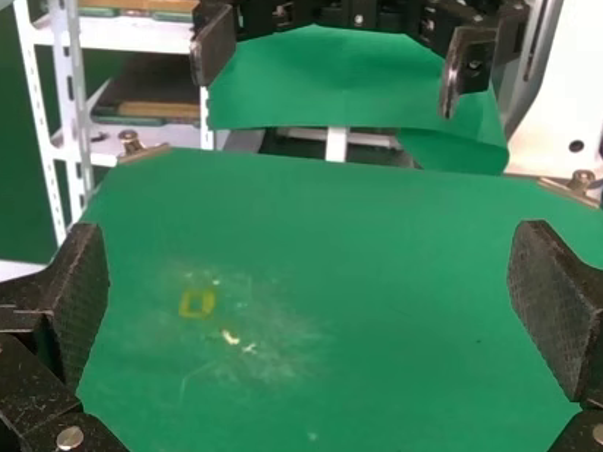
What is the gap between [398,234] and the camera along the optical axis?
719 millimetres

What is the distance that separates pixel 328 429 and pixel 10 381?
0.425m

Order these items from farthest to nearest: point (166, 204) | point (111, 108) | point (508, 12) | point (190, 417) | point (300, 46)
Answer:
1. point (111, 108)
2. point (300, 46)
3. point (166, 204)
4. point (190, 417)
5. point (508, 12)

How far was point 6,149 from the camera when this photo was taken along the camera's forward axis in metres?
2.449

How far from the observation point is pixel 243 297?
0.611 metres

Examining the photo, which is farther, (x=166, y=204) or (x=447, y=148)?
(x=447, y=148)

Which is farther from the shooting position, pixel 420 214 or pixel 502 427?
pixel 420 214

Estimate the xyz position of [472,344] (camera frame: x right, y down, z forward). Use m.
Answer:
(0.152, 0.106, 0.588)

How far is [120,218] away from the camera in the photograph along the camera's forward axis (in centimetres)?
69.6

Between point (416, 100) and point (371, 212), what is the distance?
737 millimetres

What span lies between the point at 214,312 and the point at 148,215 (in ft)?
0.563

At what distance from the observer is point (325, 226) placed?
720 millimetres

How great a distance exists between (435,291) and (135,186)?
0.365 m

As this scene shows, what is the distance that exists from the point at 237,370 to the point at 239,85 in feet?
3.438

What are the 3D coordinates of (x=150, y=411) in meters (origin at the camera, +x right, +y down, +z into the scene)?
(-0.118, 0.144, 0.493)

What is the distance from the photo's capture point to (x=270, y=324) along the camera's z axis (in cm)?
58.5

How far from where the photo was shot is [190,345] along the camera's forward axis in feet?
1.816

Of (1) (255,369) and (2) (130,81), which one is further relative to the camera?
(2) (130,81)

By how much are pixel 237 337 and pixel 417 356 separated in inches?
6.25

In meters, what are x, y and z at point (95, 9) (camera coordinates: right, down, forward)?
(-0.543, -0.571, 1.621)

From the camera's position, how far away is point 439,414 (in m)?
0.521

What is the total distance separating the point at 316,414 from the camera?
0.508 m

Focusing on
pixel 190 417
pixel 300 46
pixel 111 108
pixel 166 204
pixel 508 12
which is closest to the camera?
pixel 508 12
